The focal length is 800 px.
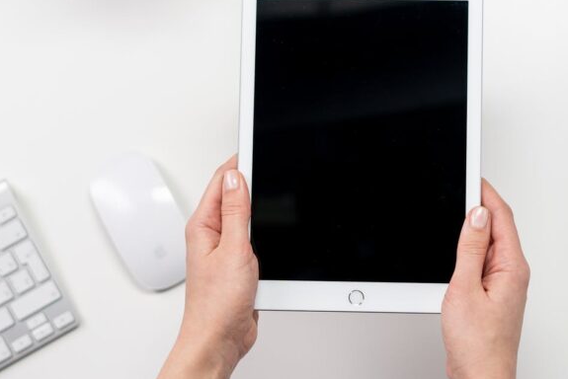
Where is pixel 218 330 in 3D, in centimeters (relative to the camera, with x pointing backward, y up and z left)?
(-64, -11, 5)

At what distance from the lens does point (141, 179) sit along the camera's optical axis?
2.40 ft

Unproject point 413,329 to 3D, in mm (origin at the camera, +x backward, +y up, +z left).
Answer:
(-720, -126, -117)

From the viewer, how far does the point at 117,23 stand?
766 millimetres

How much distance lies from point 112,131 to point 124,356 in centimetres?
21

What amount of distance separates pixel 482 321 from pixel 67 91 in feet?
1.41

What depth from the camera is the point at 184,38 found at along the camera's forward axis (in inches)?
29.9

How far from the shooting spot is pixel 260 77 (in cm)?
67

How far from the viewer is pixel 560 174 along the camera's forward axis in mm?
719

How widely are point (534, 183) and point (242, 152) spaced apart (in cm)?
27

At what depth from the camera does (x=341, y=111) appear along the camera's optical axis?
2.20ft

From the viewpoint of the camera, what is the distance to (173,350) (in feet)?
2.15

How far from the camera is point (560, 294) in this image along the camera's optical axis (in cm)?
71

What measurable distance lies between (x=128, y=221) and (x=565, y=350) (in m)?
0.41

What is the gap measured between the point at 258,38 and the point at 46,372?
35cm

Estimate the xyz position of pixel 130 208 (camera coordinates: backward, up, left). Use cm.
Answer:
(-73, -2, 14)

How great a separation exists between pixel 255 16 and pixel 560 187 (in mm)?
316

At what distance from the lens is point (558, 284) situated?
710mm
